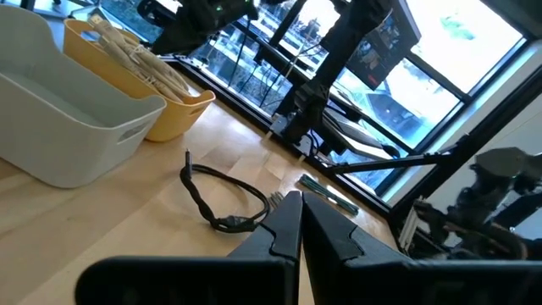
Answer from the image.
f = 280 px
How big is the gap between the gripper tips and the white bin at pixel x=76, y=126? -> About 20.8 centimetres from the white bin at pixel x=76, y=126.
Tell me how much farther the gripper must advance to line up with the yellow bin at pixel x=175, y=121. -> That'd be 29.0 centimetres.
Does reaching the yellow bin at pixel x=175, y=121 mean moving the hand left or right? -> I'm going with left.
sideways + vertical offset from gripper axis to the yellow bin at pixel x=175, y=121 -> Aligning the claw with the yellow bin at pixel x=175, y=121 in gripper coordinates takes 15.2 centimetres left and 3.4 centimetres down.
